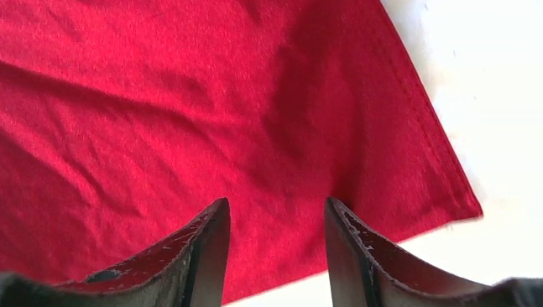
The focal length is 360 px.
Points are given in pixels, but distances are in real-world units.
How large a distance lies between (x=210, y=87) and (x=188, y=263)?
0.274ft

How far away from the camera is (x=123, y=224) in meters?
0.205

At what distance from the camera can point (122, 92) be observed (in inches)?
6.46

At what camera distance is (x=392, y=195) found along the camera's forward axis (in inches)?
5.67

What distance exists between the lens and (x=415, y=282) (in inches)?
2.62

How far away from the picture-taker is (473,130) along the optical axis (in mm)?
124

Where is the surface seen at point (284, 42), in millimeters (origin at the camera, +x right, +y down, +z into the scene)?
(5, -41, 132)

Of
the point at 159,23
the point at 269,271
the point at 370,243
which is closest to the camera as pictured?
the point at 370,243

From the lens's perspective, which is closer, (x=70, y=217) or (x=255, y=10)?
(x=255, y=10)

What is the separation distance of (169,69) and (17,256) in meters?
0.195

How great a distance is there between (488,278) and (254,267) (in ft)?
0.345

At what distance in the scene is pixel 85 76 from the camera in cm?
16.7

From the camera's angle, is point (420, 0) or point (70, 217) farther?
point (70, 217)

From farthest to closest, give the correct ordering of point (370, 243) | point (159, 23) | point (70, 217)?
point (70, 217), point (159, 23), point (370, 243)

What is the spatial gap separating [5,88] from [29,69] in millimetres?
25

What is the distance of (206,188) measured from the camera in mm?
171

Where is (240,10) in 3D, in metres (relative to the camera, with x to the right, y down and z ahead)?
(-0.011, -0.052, 0.132)

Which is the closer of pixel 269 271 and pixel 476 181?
pixel 476 181

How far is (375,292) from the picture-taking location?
69 millimetres

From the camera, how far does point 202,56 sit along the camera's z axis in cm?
14.5

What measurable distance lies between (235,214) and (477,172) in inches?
4.12

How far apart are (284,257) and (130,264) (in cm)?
10.3

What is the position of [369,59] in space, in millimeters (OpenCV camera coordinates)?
(34, -33, 125)
